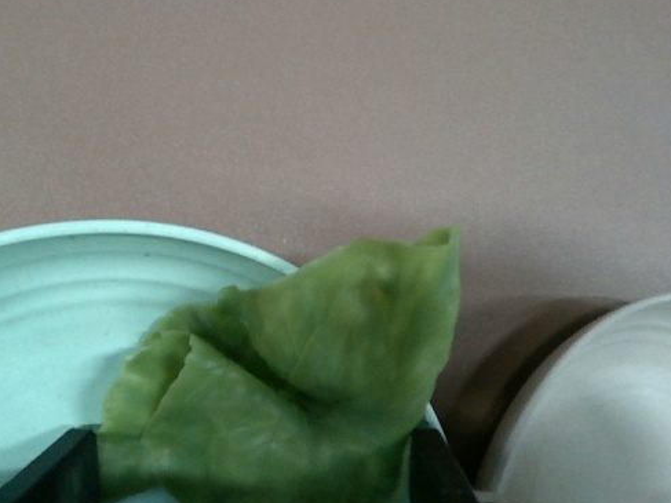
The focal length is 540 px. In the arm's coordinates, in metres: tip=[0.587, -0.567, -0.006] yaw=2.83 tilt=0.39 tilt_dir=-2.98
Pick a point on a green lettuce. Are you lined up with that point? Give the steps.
Green lettuce: at (291, 418)
Going straight down, the gripper lands at: (254, 453)
Error right in the image ~ 0.002 m
Error up in the image ~ 0.016 m
Image right, in the arm's axes = (cos(yaw), sin(yaw)) = (cos(2.83), sin(2.83)) = (-0.952, 0.307)
Image up, in the arm's axes = (-sin(yaw), cos(yaw)) = (-0.307, -0.952)
Move = error right * image right + error up * image up = 0.002 * (-0.952, 0.307) + 0.016 * (-0.307, -0.952) = (-0.007, -0.015) m
Goal = tip + move = (0.587, -0.567) + (-0.007, -0.015) = (0.580, -0.582) m
Length of the move = sqrt((-0.007)**2 + (-0.015)**2) = 0.017 m
Lined up (within 0.02 m)? 0.017 < 0.02, so yes
